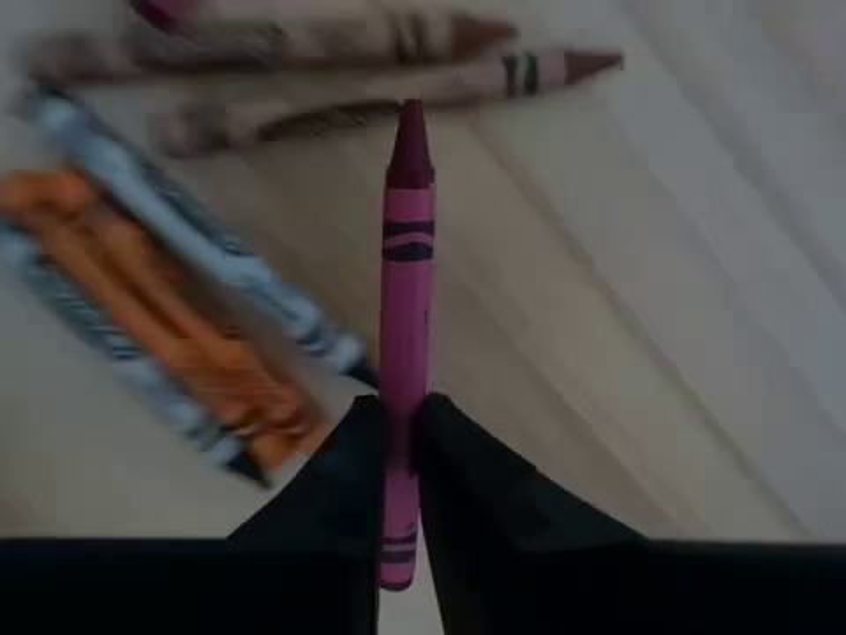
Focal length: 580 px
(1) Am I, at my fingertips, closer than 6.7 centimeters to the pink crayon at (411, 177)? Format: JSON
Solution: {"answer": true}
